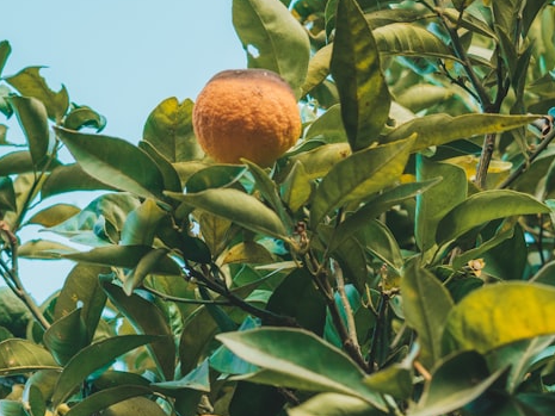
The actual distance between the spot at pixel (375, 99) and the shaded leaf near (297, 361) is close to twenty-four centimetres.
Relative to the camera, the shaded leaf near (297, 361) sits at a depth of one hundred centimetres.
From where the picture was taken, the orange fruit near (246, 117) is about one hundred nineteen centimetres away.
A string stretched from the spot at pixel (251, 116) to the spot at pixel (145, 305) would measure eighteen centimetres.
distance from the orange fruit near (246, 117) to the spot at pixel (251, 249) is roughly thirteen centimetres
